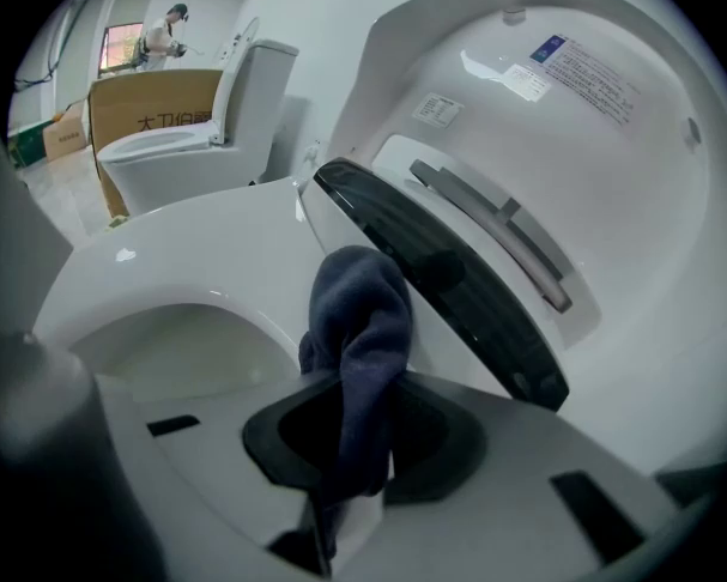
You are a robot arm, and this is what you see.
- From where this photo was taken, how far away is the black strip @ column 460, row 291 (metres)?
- 0.109 metres.
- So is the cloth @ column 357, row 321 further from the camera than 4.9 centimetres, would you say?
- Yes.
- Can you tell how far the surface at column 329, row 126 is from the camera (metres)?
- 0.398 metres.
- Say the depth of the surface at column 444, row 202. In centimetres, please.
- 20.6 centimetres.
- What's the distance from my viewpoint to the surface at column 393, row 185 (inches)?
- 5.6 inches.
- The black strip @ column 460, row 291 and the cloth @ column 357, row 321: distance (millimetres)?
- 69 millimetres.
